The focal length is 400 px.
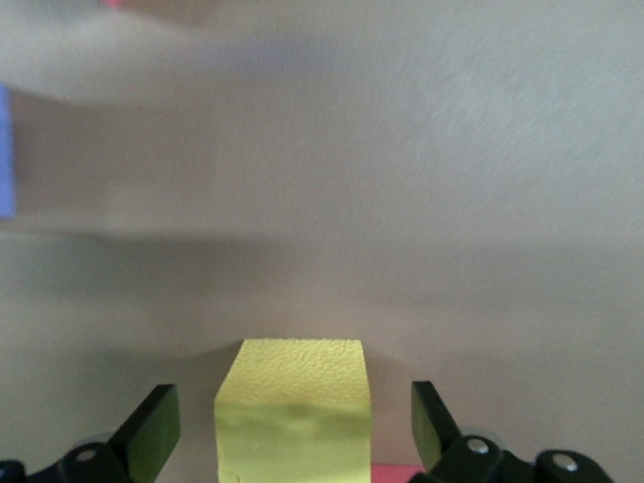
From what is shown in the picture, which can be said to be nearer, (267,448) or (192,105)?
(267,448)

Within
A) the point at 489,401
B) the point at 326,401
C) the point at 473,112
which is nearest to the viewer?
the point at 326,401

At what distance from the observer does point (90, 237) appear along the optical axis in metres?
0.199

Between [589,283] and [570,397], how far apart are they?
0.062 metres

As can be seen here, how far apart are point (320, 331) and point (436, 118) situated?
11.9 centimetres

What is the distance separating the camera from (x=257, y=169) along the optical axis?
7.58 inches

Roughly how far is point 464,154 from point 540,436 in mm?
155

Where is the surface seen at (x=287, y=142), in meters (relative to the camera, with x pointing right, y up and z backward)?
(-0.017, 0.047, -0.190)

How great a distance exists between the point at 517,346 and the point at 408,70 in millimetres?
148

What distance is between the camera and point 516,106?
185 millimetres

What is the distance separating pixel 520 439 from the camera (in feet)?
0.687

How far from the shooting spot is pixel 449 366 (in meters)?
0.204

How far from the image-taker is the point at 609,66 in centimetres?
18.2

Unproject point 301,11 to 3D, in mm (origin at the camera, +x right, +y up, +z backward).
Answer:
(-9, 106, -181)

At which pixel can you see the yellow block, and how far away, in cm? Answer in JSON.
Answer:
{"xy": [292, 404], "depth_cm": 14.7}

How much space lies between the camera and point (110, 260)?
20.1cm

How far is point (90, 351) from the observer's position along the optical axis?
209 millimetres

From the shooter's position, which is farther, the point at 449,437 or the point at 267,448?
the point at 267,448
